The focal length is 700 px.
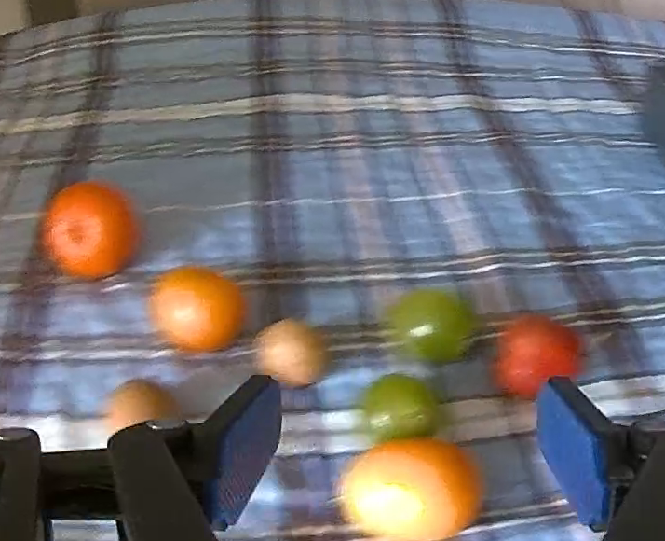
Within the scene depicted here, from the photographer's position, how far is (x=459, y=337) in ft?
0.777

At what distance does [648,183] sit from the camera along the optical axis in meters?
0.334

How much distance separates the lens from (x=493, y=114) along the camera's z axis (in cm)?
38.2

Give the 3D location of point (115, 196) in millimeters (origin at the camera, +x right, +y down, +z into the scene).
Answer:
(-89, -29, 274)

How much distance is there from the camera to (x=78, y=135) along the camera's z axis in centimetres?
36.6

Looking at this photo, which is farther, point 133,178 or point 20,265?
point 133,178

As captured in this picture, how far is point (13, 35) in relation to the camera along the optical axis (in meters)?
0.436

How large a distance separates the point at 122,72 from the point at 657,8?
0.519 m

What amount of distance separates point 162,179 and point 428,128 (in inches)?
5.67

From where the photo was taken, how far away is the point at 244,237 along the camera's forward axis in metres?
0.301

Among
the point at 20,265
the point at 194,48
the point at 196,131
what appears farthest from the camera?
the point at 194,48

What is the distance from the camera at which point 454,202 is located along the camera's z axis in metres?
0.319

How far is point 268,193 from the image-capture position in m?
0.325

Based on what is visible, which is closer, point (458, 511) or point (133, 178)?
point (458, 511)

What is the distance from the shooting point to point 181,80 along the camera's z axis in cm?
40.3

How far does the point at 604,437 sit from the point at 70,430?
182 mm

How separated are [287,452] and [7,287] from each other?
0.472 ft

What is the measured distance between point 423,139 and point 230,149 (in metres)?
0.101

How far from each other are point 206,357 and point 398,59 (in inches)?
9.94

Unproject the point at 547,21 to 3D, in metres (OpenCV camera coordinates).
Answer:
(0.150, -0.176, 0.456)

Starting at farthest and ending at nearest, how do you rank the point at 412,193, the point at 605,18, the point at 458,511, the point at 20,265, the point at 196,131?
the point at 605,18 → the point at 196,131 → the point at 412,193 → the point at 20,265 → the point at 458,511

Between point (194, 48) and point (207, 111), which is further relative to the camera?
point (194, 48)

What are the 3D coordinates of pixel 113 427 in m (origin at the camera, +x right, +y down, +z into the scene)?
(-0.070, 0.050, 0.209)
